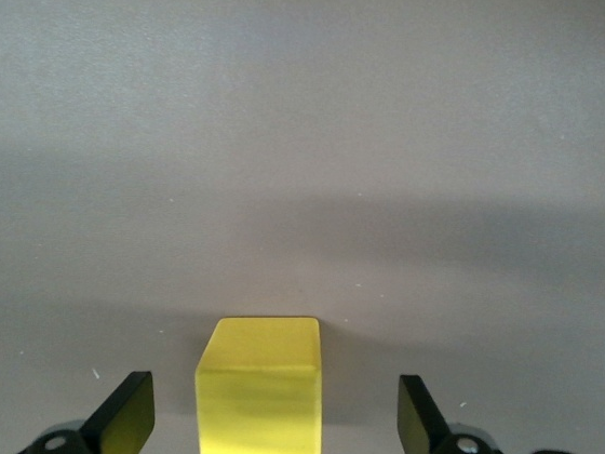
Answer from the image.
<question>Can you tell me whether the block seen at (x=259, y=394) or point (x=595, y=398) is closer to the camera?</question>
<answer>block seen at (x=259, y=394)</answer>
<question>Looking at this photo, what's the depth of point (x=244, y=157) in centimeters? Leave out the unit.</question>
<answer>19.3</answer>
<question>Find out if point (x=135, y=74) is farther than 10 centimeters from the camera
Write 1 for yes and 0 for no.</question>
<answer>1</answer>
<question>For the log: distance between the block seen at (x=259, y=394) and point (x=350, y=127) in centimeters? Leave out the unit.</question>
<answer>12.0</answer>
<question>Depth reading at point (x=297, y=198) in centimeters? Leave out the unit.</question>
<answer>19.6</answer>
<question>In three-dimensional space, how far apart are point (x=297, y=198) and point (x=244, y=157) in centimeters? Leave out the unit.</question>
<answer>3.1</answer>
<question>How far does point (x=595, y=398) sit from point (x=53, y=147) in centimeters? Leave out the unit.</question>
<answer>29.8</answer>
